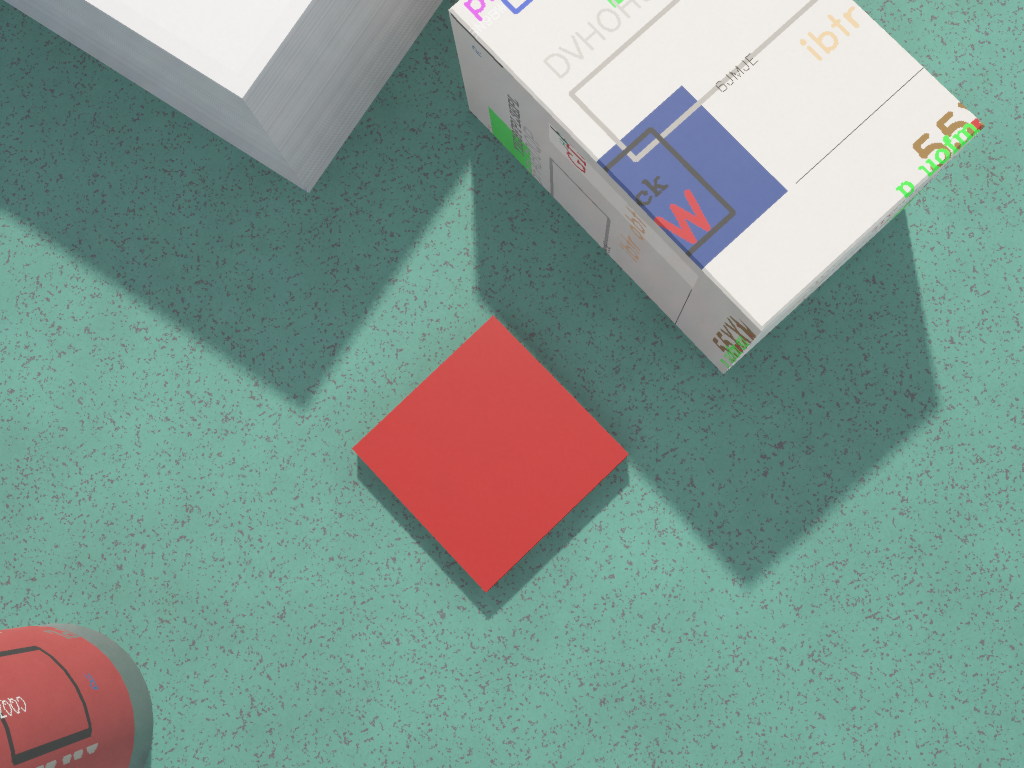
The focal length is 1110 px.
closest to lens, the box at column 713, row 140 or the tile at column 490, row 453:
the box
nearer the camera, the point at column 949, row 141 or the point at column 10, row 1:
the point at column 949, row 141
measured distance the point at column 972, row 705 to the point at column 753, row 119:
18.1 cm
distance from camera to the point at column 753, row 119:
28.3 cm
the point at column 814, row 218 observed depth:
27.8 cm
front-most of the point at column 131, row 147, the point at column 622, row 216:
the point at column 622, row 216
